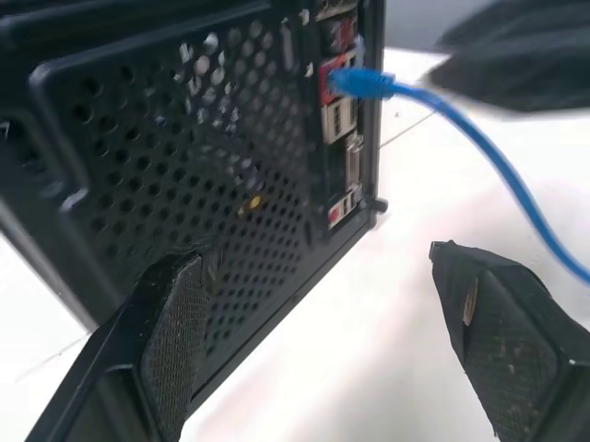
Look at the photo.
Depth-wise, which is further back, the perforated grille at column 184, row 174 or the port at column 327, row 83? the port
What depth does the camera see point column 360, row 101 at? 0.21 m
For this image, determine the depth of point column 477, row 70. 0.11 m
